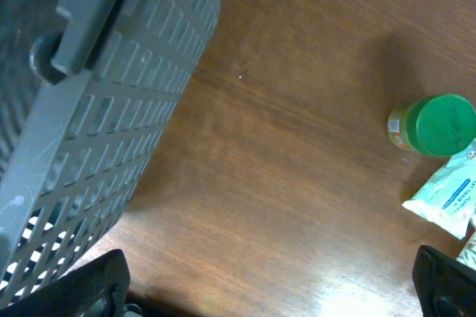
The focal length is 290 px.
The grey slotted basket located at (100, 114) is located 0.146m from the end effector's fingertips.
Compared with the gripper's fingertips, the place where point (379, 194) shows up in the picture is higher.
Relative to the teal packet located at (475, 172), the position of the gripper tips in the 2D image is lower.
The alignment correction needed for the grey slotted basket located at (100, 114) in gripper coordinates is 0.105m left and 0.020m up.
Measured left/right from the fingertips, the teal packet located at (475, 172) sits 0.244m right.
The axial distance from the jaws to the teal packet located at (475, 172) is 0.235m.
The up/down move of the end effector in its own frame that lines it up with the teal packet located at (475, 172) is 0.093m down.
